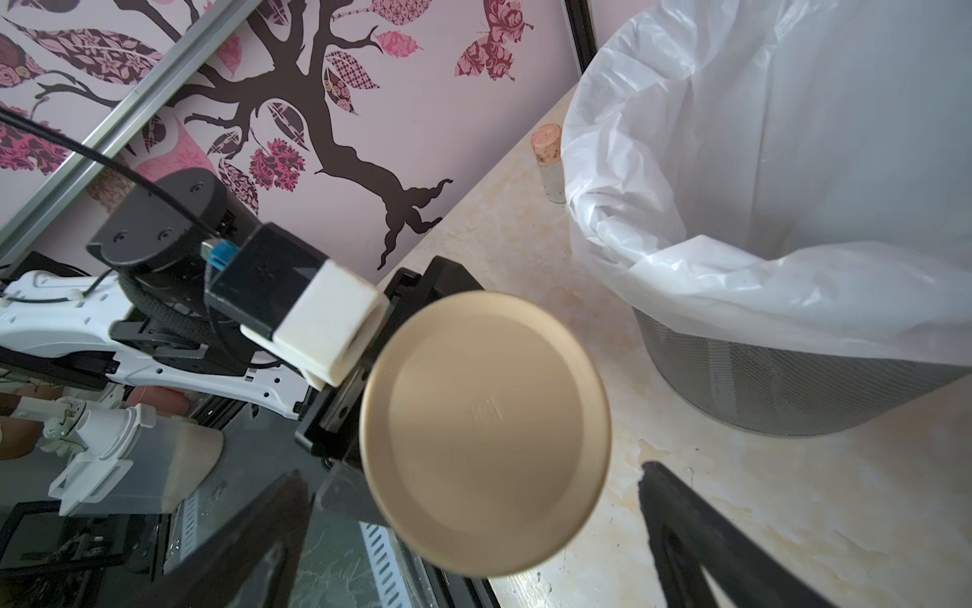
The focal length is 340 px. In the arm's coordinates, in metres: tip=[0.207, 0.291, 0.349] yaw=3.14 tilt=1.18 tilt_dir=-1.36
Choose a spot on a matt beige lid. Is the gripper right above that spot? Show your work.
Matt beige lid: pixel (487, 416)
Where the gripper would land: (632, 553)
Error right in the image ≈ 0.003 m
Error up in the image ≈ 0.018 m
Image right, in the arm's axes = (cos(yaw), sin(yaw)) = (cos(3.14), sin(3.14)) = (-1.000, 0.002)
Image up, in the arm's axes = (-sin(yaw), cos(yaw)) = (-0.002, -1.000)
Move = error right · image right + error up · image up = 0.003 · (-1.000, 0.002) + 0.018 · (-0.002, -1.000) = (-0.003, -0.018) m
Goal = tip + move = (0.207, 0.291) + (-0.003, -0.018) = (0.204, 0.273) m
Distance to move = √((-0.003)² + (-0.018)²) = 0.018 m
Lined up (within 0.02 m)? 0.018 < 0.02, so yes
